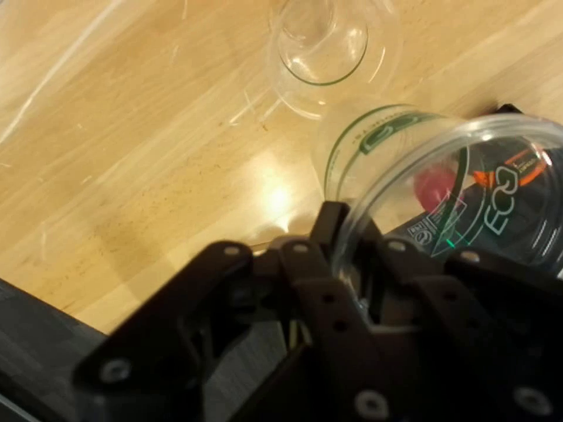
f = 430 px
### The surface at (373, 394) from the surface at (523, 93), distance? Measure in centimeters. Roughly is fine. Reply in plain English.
Looks like 47 centimeters.

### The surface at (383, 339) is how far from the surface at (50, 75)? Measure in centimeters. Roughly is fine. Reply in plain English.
It comes to 40 centimeters.

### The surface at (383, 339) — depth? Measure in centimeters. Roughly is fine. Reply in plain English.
Estimated at 9 centimeters.

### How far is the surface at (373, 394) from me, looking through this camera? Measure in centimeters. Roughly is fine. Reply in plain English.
It's 7 centimeters away.

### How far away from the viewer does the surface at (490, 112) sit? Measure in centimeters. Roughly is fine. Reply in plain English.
Depth: 46 centimeters.

